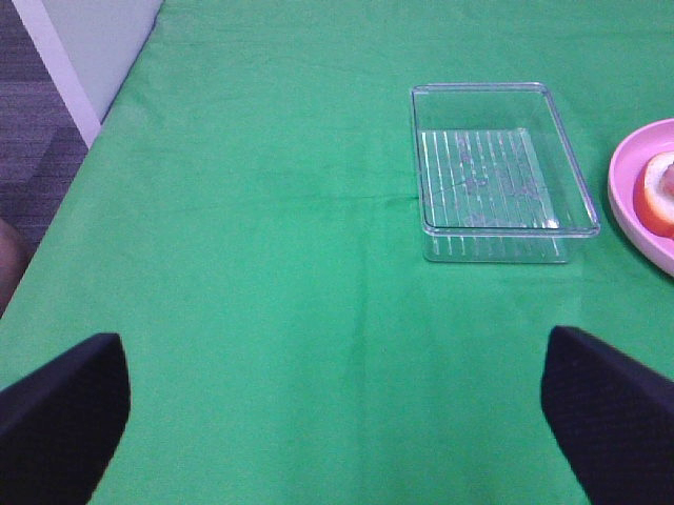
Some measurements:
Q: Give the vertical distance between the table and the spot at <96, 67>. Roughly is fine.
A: approx. 4 cm
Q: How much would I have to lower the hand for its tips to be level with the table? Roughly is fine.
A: approx. 25 cm
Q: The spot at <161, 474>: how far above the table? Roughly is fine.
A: approx. 0 cm
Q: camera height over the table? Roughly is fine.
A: approx. 36 cm
